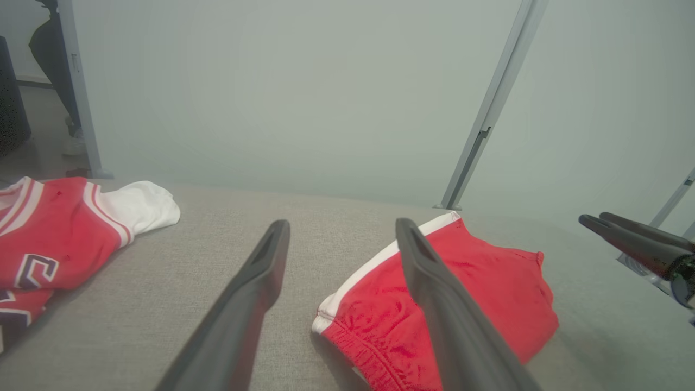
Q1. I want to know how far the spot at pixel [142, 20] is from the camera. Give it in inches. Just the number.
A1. 20.0

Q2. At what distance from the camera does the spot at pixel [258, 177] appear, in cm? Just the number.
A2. 71.3

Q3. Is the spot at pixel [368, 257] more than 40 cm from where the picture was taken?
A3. no

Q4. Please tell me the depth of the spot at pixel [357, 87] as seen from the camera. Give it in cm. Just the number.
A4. 64.1

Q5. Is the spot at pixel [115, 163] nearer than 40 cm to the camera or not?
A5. no

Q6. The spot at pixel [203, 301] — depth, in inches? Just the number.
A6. 8.9

